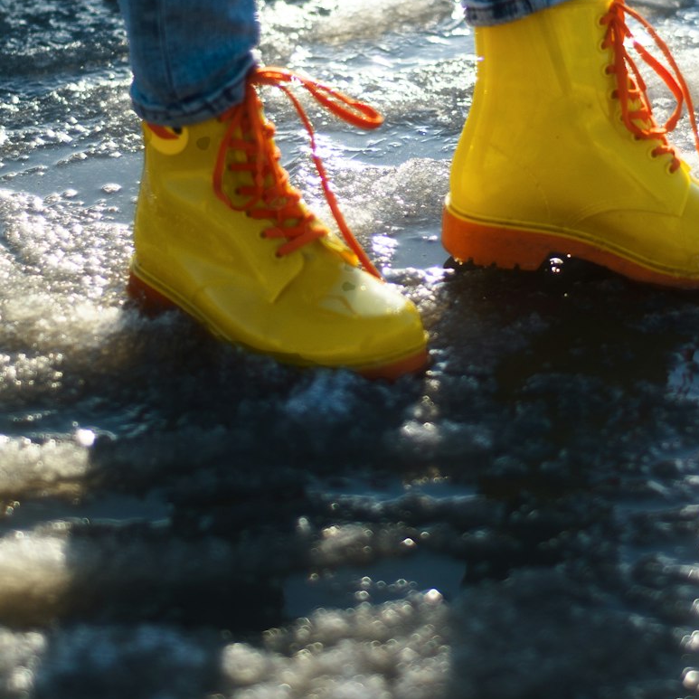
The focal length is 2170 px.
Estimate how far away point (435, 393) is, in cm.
163.5
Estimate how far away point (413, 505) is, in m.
1.51
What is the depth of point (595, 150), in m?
1.76
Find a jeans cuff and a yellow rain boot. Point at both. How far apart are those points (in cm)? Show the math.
Jeans cuff: at (195, 103), depth ≈ 164.7 cm
Yellow rain boot: at (596, 164), depth ≈ 176.7 cm
Gap in the image plane ≈ 31.5 cm
Depth gap = 176.7 − 164.7 = 12.0 cm
Total distance = √(gap in the image plane² + depth gap²) = √(31.5² + 12.0²) = 33.7 cm
